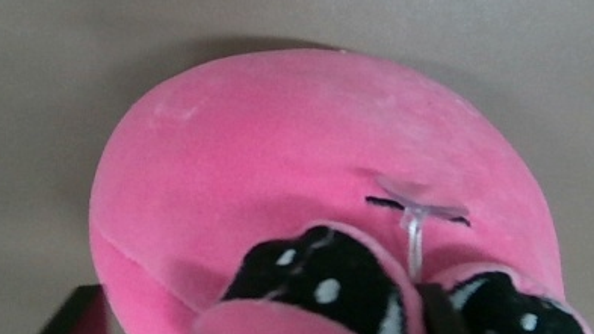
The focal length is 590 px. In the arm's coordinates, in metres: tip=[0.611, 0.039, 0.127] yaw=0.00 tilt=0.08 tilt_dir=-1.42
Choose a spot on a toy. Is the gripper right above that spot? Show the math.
Toy: pixel (283, 191)
Spot straight below the gripper: (259, 299)
Offset right in the image: about 0.007 m
Offset up in the image: about 0.018 m
Image right, in the arm's axes = (cos(yaw), sin(yaw)) = (cos(0.00), sin(0.00)) = (1.000, 0.000)
Image up, in the arm's axes = (-sin(yaw), cos(yaw)) = (0.000, 1.000)
Move = offset right * image right + offset up * image up = 0.007 * (1.000, 0.000) + 0.018 * (0.000, 1.000) = (0.007, 0.018) m
Target = tip + move = (0.611, 0.039) + (0.007, 0.018) = (0.618, 0.057) m
Length of the move = sqrt(0.007^2 + 0.018^2) = 0.019 m
Lined up (within 0.02 m)? 0.019 < 0.02, so yes
